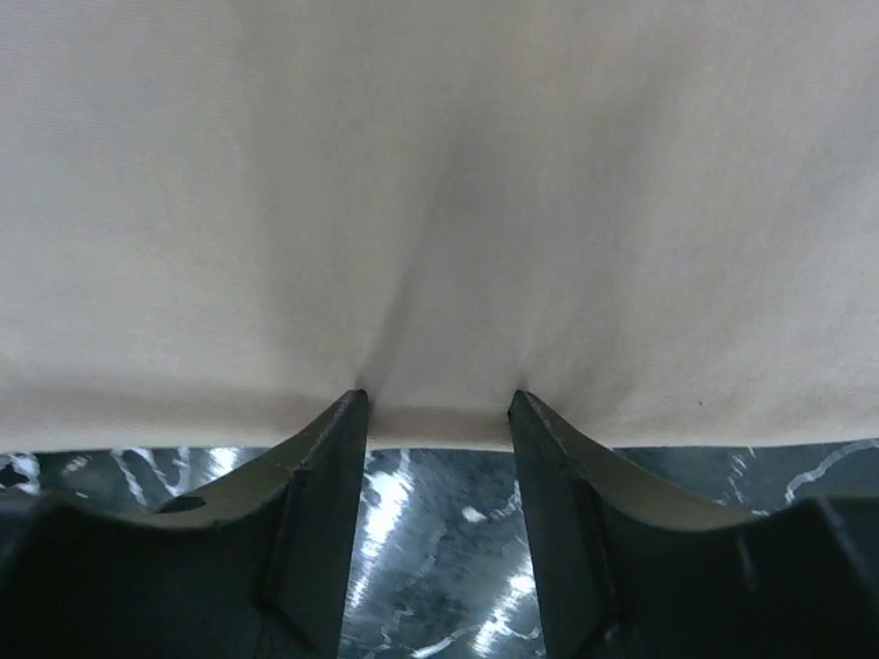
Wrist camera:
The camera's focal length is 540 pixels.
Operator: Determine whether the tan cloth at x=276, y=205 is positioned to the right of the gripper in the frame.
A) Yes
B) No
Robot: B
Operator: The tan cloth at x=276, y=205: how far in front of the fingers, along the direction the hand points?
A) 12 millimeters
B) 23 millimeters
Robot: B
